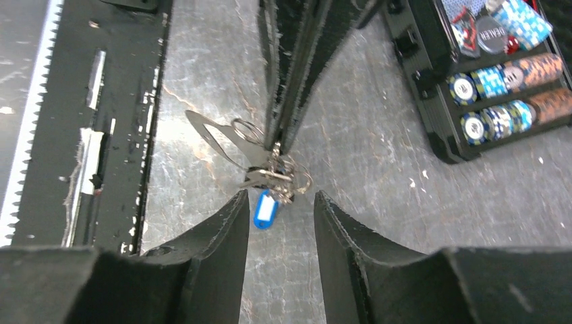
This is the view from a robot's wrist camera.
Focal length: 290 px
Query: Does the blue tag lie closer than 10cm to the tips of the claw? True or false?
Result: False.
